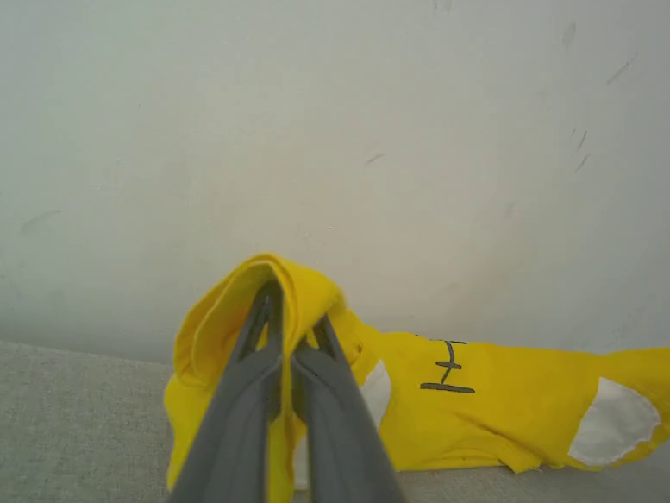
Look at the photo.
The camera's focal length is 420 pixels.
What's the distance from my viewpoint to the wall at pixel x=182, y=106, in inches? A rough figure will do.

10 inches

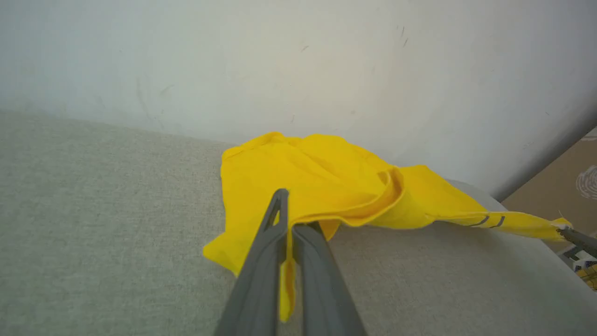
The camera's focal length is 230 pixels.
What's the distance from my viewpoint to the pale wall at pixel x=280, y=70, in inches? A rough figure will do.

16 inches

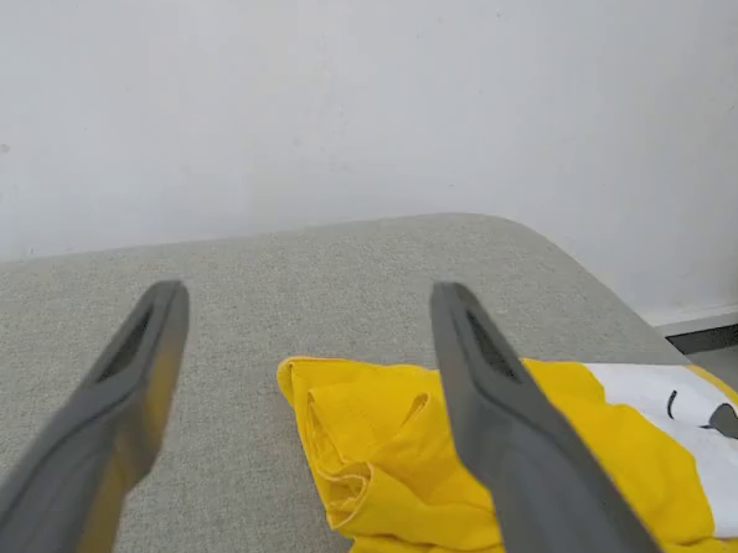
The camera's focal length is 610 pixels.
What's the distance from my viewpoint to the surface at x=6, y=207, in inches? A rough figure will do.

22 inches

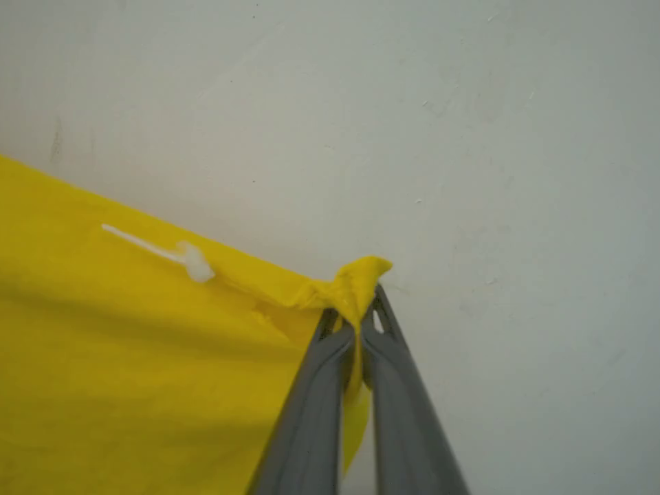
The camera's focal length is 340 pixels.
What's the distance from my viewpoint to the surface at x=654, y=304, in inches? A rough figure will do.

10 inches

